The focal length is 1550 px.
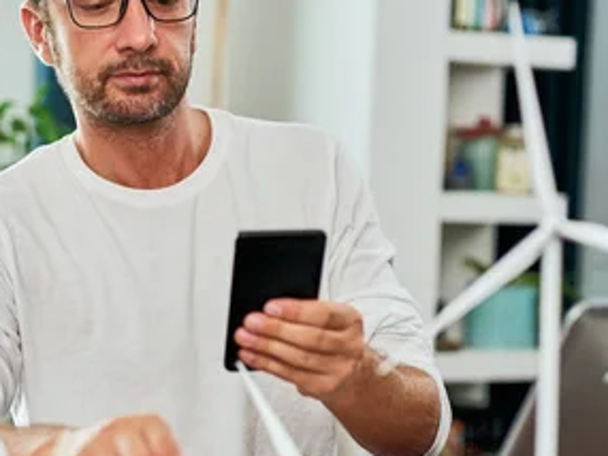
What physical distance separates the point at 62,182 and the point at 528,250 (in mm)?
1160

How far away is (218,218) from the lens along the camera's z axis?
88.0 inches

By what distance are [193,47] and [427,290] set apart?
6.11 ft

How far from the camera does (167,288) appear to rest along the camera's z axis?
2.18m

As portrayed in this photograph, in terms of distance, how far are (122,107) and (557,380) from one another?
113 cm

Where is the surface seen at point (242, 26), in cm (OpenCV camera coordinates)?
(-18, -58, 447)

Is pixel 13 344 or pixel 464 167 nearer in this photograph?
pixel 13 344

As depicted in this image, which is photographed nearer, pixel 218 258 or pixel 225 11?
pixel 218 258

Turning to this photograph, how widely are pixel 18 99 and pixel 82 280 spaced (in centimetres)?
202

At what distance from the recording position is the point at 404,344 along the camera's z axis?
211 centimetres

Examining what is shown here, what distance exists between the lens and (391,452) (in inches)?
79.3

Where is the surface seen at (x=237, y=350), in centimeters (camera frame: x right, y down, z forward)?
(-6, 12, 145)

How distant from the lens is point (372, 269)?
7.42 ft

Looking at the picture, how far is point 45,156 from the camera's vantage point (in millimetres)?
2239

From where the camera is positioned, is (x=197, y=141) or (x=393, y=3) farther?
(x=393, y=3)

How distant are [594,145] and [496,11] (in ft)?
1.69

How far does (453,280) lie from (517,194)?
0.31 meters

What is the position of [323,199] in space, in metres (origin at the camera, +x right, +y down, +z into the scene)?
(0.03, -0.04, 2.30)

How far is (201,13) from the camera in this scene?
441 centimetres

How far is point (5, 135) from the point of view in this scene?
3.71 m

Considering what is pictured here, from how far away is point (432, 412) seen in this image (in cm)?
200

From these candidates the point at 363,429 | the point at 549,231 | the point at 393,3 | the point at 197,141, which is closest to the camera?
the point at 549,231

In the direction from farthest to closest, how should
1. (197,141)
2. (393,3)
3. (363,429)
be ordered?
(393,3) > (197,141) > (363,429)
